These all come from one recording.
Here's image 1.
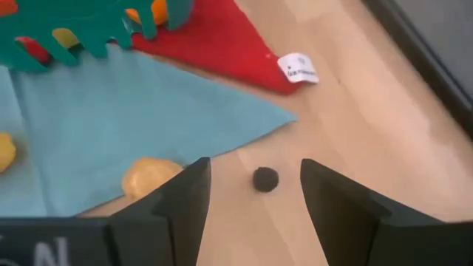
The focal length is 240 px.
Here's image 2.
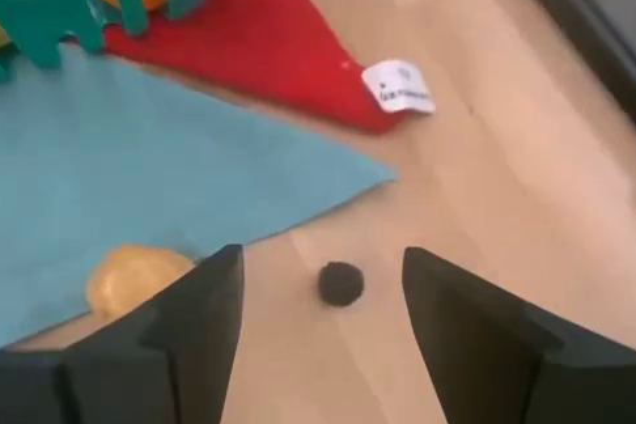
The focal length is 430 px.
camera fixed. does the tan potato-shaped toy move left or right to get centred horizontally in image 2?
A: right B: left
A
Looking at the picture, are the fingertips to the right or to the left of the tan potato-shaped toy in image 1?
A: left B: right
B
